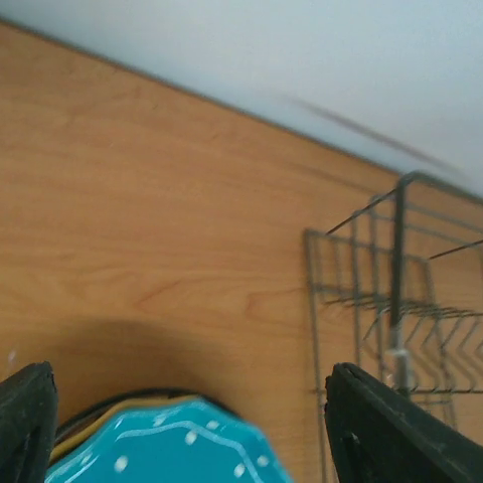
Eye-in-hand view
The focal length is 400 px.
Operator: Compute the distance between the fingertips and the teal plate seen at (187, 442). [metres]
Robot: 0.182 m.
